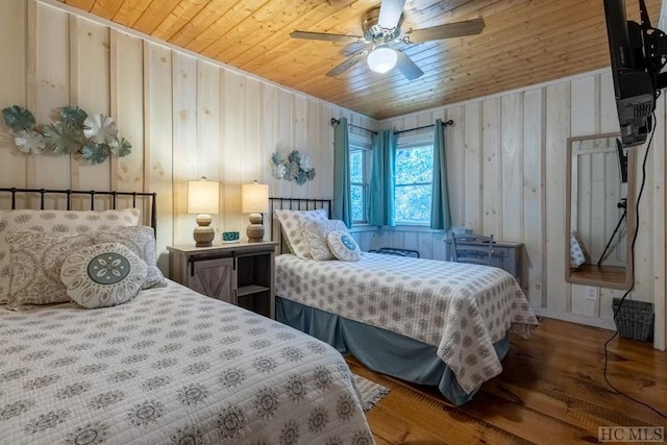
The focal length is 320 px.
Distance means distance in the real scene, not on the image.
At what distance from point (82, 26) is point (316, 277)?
2.49m

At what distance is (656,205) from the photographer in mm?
2693

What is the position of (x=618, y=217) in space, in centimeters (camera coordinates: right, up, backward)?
(273, 5, -309)

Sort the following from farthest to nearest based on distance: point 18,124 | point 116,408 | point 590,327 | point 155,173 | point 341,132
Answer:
point 341,132 > point 590,327 > point 155,173 > point 18,124 > point 116,408

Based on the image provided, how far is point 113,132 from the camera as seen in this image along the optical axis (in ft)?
7.73

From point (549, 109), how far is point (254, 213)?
3255 mm

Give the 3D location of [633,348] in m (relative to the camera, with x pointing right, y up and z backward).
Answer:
(2.48, -1.04, -2.67)

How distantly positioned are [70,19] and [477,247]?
4021 millimetres

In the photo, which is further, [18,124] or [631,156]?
[631,156]

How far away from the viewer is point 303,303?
9.16 ft

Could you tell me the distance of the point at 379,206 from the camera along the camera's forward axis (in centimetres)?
451

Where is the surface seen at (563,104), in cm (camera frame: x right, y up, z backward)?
(237, 122, -334)

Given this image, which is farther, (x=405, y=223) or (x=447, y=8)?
(x=405, y=223)

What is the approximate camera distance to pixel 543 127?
3459 mm

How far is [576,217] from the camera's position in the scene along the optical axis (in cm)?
329

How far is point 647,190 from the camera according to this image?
9.57ft

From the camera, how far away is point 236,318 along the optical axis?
1343 mm

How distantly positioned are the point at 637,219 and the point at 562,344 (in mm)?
1354

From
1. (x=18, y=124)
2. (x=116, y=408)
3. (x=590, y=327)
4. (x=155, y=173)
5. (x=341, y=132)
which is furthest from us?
(x=341, y=132)

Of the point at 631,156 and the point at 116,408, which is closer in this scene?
the point at 116,408

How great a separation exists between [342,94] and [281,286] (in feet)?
7.48

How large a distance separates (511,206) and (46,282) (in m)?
4.07

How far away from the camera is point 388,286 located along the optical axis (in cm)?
226
